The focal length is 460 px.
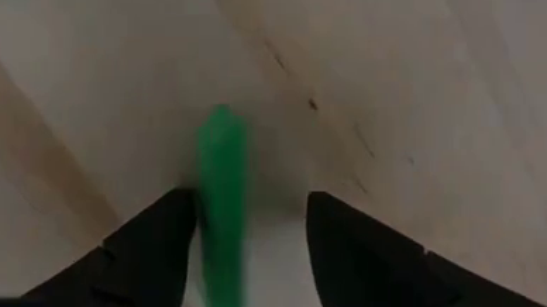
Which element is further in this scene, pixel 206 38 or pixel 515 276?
pixel 515 276

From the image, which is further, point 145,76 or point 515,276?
point 515,276

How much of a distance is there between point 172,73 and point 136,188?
0.088 ft

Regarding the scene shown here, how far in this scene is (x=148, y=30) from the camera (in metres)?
0.092

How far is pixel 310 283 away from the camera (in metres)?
0.118

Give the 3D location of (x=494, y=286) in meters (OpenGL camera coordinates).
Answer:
(0.030, -0.018, -0.068)

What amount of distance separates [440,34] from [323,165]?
0.132ft

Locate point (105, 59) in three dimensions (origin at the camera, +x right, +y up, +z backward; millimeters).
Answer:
(-35, 20, -91)

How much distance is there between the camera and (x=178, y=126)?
3.88 inches

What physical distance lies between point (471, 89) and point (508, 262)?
0.164 feet

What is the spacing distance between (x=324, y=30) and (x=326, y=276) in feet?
0.171

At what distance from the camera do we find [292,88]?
103 millimetres

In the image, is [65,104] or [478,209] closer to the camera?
[65,104]

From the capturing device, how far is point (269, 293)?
116mm

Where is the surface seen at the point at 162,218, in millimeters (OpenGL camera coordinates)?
(-21, -12, -85)

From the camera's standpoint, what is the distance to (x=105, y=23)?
8.9 centimetres

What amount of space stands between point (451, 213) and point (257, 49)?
0.216ft

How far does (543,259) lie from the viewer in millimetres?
135

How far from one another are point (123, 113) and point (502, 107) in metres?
0.091

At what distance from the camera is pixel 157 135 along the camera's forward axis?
0.098m

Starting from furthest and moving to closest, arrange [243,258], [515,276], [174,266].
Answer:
[515,276]
[243,258]
[174,266]

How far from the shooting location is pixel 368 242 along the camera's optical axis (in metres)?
0.079

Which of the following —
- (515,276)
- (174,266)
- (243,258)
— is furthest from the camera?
(515,276)
